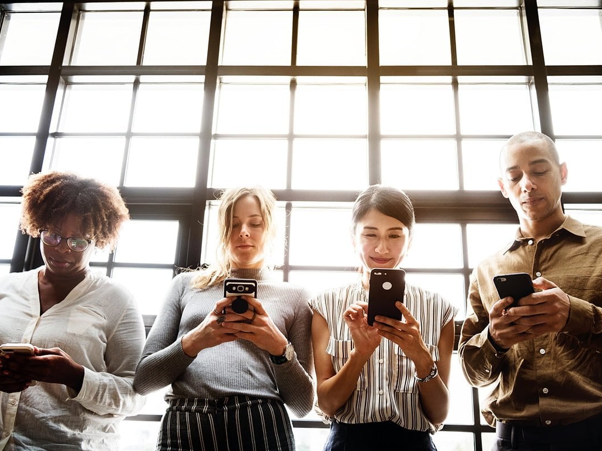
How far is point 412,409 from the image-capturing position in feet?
4.69

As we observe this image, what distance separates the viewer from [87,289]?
6.20 feet

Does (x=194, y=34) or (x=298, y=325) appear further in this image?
(x=194, y=34)

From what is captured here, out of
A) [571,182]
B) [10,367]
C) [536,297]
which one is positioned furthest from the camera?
[571,182]

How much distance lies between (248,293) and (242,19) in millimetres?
2143

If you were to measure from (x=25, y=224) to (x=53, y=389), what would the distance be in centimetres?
80

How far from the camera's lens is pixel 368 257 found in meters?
1.61

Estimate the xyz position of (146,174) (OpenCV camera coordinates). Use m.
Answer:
(-0.90, -0.30, 2.60)

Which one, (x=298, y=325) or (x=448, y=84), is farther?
(x=448, y=84)

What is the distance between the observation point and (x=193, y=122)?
8.87 feet

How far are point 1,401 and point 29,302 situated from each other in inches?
14.8

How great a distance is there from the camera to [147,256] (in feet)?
8.00

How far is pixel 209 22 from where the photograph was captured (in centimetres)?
293

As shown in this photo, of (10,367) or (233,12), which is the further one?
(233,12)

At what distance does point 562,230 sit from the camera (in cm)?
162

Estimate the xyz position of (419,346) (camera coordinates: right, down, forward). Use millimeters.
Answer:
(373, 382, 1376)

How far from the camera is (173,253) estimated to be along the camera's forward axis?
244cm

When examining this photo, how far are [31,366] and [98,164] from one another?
143cm

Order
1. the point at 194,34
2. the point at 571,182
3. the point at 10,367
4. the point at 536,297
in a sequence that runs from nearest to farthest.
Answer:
the point at 536,297 < the point at 10,367 < the point at 571,182 < the point at 194,34

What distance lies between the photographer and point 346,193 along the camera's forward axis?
240 centimetres

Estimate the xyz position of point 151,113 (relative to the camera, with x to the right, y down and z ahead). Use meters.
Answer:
(-0.92, -0.69, 2.75)

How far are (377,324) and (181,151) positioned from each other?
5.78 feet

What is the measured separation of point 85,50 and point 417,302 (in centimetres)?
266
